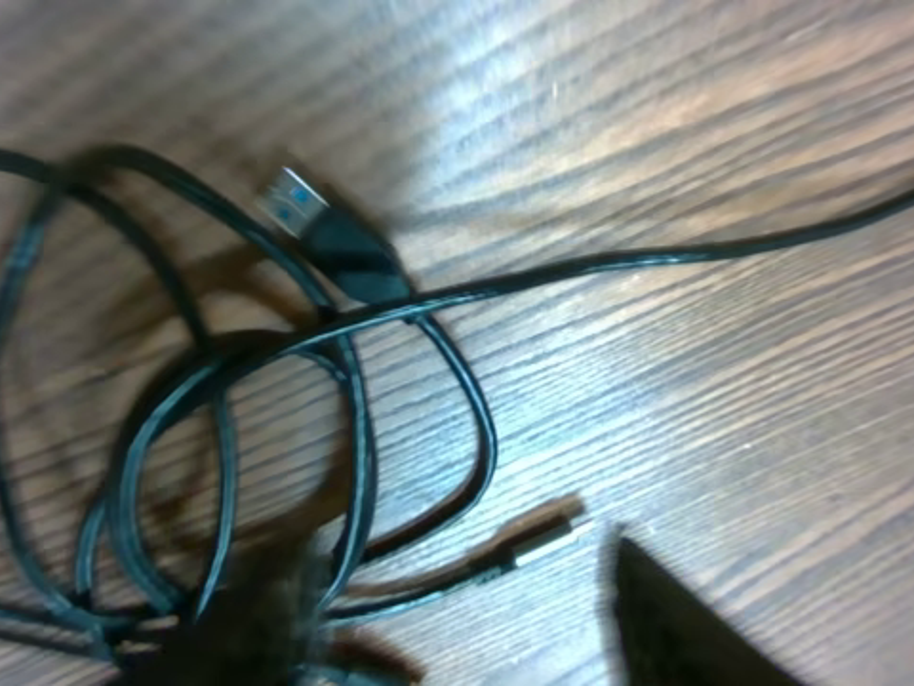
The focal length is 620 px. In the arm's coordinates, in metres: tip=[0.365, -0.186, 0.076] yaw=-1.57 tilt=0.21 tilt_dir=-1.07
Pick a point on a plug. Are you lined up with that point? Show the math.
Plug: pixel (345, 248)
Where the gripper would land: (414, 363)
Offset right in the picture: about -0.017 m
Offset up in the picture: about 0.033 m
Picture right, in the arm's axes = (cos(yaw), sin(yaw)) = (cos(-1.57), sin(-1.57)) = (0.001, -1.000)
Picture up, in the arm's axes = (-sin(yaw), cos(yaw)) = (1.000, 0.001)
Move = offset right * picture right + offset up * picture up = -0.017 * (0.001, -1.000) + 0.033 * (1.000, 0.001) = (0.033, 0.017) m
Goal = tip + move = (0.365, -0.186) + (0.033, 0.017) = (0.398, -0.169) m
Length of the move = sqrt(0.033^2 + 0.017^2) = 0.037 m
Lined up (within 0.02 m)? 0.037 >= 0.02, so no
